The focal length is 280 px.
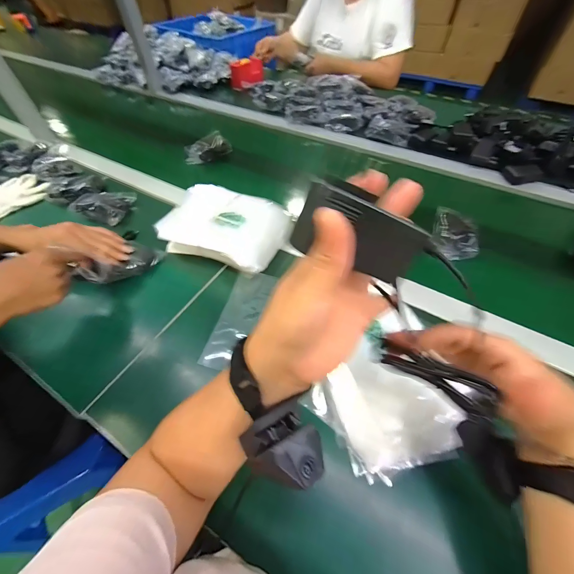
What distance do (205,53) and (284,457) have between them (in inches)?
56.50

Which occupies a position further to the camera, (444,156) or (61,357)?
(444,156)

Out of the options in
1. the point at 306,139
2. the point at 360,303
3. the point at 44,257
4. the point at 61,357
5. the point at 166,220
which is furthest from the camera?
the point at 306,139

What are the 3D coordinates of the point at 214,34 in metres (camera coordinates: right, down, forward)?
(-0.365, -1.278, 1.392)

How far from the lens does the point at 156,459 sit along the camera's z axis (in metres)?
0.253

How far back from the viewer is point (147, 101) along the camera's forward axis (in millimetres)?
1079

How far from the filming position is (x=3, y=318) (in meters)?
0.350

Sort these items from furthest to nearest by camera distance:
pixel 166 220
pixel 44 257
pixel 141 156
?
1. pixel 141 156
2. pixel 166 220
3. pixel 44 257

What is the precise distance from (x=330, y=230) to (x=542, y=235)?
2.240 feet

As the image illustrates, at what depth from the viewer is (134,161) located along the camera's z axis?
1.667 meters

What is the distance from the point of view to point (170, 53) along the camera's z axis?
1.049 metres

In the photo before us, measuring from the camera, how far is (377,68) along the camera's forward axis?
106.2 centimetres

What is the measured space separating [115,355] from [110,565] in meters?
0.444

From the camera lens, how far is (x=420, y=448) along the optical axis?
33.4cm

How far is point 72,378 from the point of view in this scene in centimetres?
47.4

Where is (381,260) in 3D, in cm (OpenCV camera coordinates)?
(6.1, -1.7, 17.6)

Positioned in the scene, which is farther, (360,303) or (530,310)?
(530,310)

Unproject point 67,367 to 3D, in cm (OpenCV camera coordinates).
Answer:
(-37.0, 13.6, 46.4)

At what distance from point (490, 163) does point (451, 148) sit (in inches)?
4.11

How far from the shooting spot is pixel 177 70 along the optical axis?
1040mm

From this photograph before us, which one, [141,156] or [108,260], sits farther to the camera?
[141,156]

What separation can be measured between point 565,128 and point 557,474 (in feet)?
2.892

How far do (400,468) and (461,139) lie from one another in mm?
816
